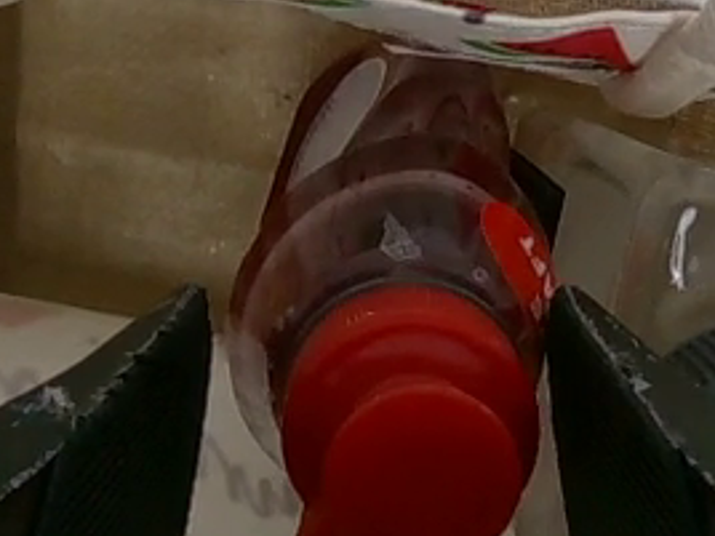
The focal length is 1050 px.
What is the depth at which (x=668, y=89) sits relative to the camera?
160 mm

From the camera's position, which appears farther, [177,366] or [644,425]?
[177,366]

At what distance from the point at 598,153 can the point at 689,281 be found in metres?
0.036

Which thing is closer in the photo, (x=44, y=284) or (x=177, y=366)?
(x=177, y=366)

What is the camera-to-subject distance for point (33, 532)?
7.9 centimetres

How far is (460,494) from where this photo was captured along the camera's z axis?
0.112m

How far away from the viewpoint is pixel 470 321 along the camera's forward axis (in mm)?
118

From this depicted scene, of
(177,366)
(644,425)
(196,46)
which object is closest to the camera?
(644,425)

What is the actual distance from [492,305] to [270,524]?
0.123 metres

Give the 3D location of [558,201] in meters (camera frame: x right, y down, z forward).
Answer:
(0.037, -0.012, 0.191)

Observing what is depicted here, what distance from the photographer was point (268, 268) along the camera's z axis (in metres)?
0.142

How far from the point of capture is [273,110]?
294 millimetres

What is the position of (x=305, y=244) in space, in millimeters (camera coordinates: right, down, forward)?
(-7, -3, 139)

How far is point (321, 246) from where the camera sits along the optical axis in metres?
0.137

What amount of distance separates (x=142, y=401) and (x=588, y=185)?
0.095 meters

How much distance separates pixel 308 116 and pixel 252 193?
3.8 cm

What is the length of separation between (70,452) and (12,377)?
0.160 metres

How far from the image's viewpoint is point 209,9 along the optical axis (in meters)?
0.288

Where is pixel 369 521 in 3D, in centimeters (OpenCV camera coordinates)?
(0.1, 2.6, 11.3)

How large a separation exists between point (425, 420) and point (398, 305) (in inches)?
0.55

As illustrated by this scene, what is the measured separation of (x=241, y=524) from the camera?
0.231m

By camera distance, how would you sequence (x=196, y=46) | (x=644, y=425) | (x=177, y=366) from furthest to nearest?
1. (x=196, y=46)
2. (x=177, y=366)
3. (x=644, y=425)
